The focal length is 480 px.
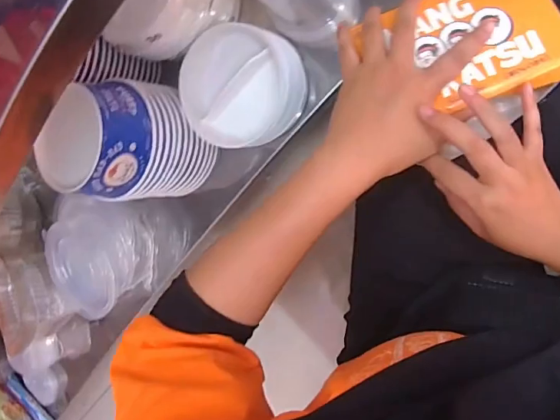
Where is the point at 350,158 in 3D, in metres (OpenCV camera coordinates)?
(0.052, -0.038, 0.346)

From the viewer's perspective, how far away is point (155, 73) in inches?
22.90

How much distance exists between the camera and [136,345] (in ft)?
1.140

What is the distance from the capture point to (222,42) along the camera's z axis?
48.2cm

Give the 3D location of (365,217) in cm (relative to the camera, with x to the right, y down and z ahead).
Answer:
(9.1, 0.8, 50.3)

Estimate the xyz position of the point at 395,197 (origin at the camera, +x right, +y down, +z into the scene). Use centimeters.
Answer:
(11.6, -1.3, 46.9)

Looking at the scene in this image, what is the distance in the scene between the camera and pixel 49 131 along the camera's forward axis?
43.8 centimetres

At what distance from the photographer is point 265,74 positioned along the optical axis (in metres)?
0.472

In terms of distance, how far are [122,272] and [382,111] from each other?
38.9cm

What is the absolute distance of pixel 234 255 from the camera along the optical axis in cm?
35.5

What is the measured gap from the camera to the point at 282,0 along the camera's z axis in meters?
0.427

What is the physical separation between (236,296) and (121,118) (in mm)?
207

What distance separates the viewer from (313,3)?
1.585 feet

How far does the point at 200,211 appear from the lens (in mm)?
695

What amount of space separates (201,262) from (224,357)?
79 millimetres
